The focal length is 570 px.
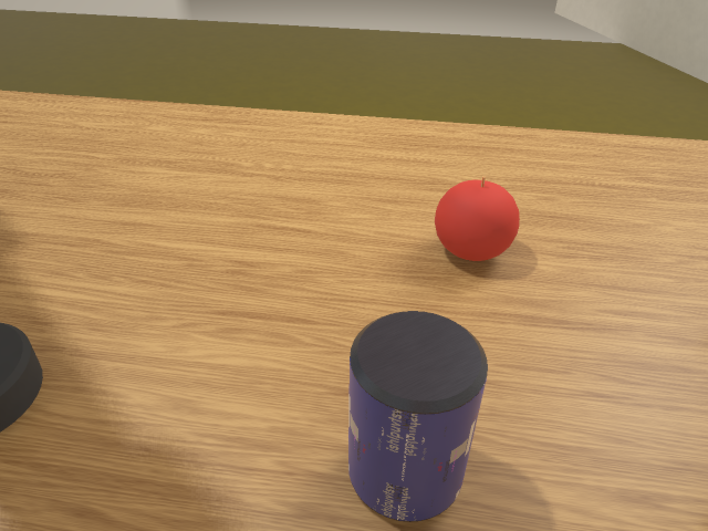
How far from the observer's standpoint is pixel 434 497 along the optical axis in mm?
328

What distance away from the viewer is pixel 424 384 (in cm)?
28.8

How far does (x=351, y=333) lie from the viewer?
47.3 cm

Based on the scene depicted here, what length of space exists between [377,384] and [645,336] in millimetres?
297

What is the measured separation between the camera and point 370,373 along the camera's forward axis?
0.293m

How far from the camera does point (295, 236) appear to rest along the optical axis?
58.4 centimetres

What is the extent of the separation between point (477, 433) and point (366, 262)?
0.682 ft

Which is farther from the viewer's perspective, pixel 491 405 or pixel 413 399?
pixel 491 405

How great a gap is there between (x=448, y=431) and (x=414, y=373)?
34mm

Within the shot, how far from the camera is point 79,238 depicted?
22.67 inches

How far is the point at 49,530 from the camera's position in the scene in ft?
1.107

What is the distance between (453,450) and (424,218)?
1.127 feet

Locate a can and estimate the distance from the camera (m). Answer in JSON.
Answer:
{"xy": [413, 413], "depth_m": 0.279}

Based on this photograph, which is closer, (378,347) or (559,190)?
(378,347)

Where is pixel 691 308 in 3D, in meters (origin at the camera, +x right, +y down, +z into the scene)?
(0.298, 0.038, 0.504)

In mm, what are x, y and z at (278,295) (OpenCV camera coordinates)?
(-68, 27, 509)

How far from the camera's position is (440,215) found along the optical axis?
1.740 ft
